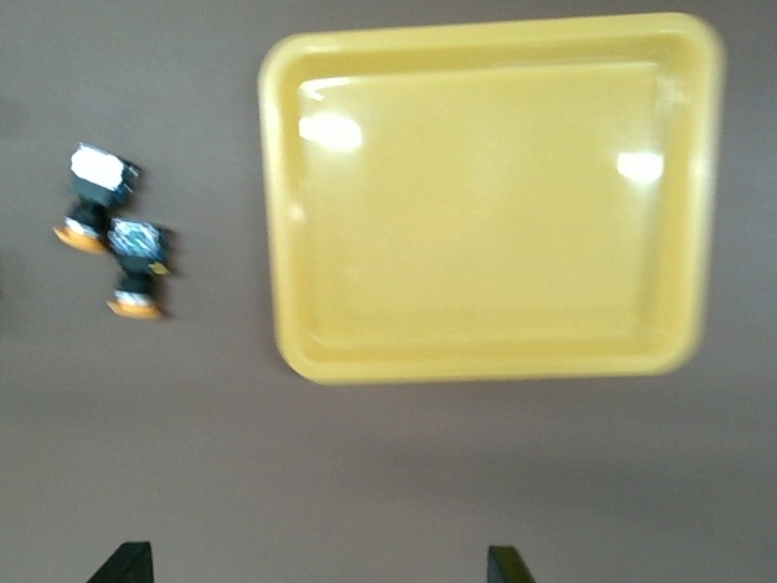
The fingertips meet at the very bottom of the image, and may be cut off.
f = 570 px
shift to point the gripper at the yellow tray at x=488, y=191 (centimeters) = right 11, then up 15
tool tip to the yellow tray along axis (centimeters) = 31
